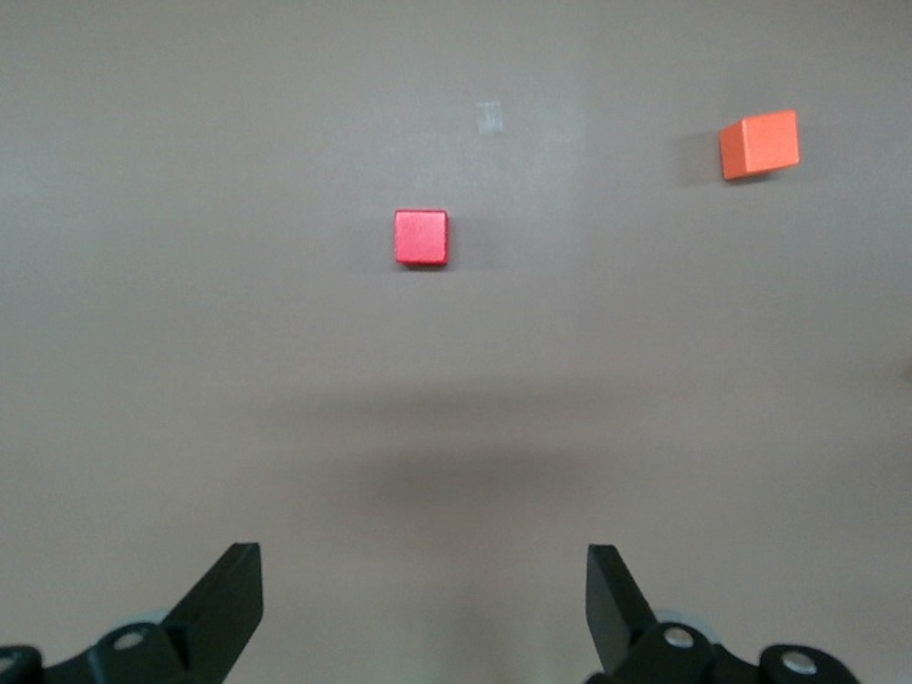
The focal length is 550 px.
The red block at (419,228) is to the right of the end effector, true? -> no
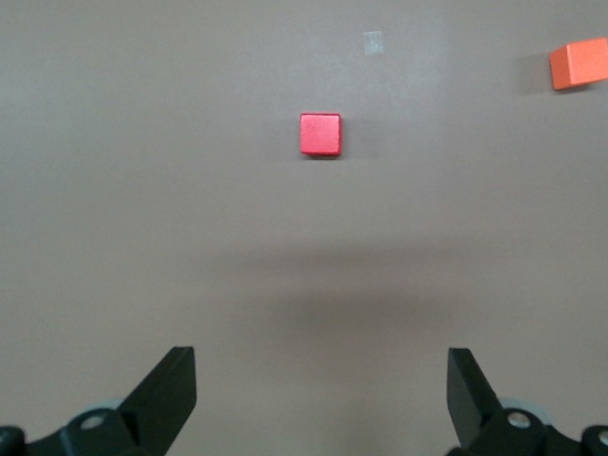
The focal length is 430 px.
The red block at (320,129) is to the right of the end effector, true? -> no
